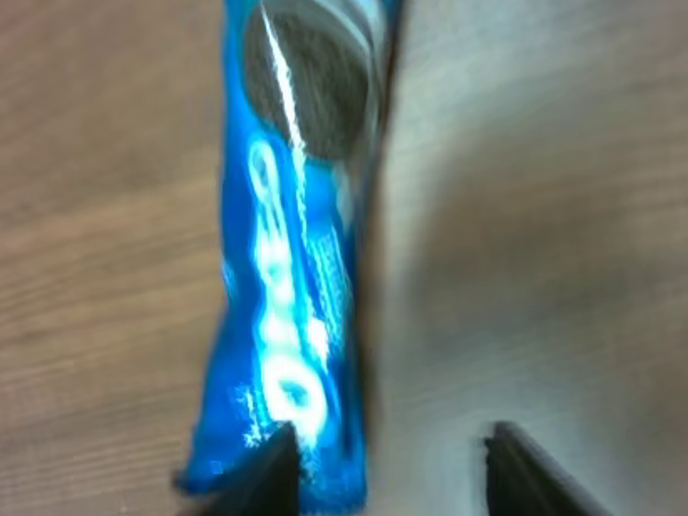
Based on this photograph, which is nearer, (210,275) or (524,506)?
(524,506)

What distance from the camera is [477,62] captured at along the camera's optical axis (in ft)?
0.515

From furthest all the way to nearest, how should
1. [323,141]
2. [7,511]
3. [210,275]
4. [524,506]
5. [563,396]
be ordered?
[7,511], [210,275], [563,396], [323,141], [524,506]

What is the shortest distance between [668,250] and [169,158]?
0.162 metres

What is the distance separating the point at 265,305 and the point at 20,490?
0.520 ft

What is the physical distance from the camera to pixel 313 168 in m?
0.148

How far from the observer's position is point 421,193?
169mm

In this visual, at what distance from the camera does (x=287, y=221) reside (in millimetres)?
152

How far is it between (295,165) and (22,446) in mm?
176

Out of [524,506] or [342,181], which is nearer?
[524,506]

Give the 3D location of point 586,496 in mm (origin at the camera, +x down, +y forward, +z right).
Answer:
(80, 175, 81)

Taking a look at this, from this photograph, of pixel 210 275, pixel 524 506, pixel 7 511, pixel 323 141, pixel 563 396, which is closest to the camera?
pixel 524 506

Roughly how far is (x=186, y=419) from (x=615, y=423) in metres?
0.151

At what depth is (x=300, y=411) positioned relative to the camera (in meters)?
0.164

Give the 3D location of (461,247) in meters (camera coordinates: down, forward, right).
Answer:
(-0.003, 0.169, 0.037)

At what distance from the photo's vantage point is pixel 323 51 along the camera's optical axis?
14.3cm

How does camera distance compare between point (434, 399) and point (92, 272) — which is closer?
point (434, 399)

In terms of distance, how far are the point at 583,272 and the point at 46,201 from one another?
0.616 ft

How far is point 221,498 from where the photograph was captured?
68mm

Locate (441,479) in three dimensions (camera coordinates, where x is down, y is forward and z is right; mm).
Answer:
(77, 187, 34)

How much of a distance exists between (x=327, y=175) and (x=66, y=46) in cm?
11.0

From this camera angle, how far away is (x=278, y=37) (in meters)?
0.142

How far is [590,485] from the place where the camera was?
0.174 metres
